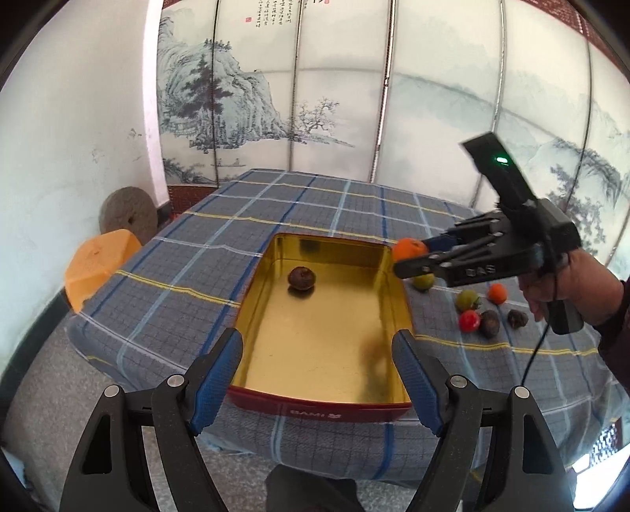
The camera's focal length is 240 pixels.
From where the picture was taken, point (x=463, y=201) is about 0.944 meters away.
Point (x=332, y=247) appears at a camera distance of 0.357 meters.
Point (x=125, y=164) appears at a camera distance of 1.131 meters.
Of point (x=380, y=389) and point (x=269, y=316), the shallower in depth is point (x=380, y=389).
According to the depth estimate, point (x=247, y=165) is 1.301 meters from the camera.
